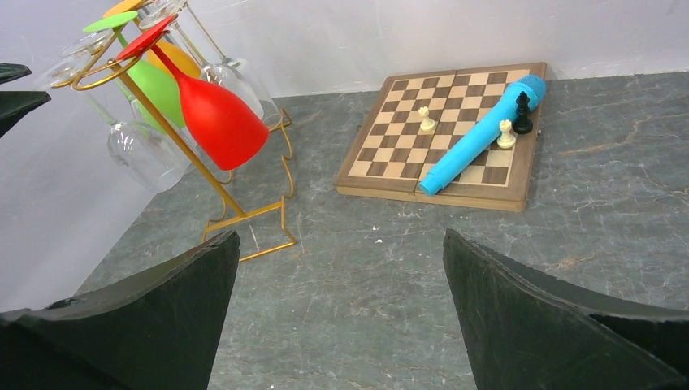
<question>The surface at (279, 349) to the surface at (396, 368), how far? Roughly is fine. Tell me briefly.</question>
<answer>The real-world distance between the surface at (279, 349) and the surface at (396, 368) is approximately 16 centimeters.</answer>
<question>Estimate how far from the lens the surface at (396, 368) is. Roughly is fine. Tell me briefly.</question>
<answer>In this image, the depth of the surface at (396, 368) is roughly 39 centimeters.</answer>
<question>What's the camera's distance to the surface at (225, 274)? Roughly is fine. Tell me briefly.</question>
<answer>The distance between the lens and the surface at (225, 274) is 13 centimeters.</answer>
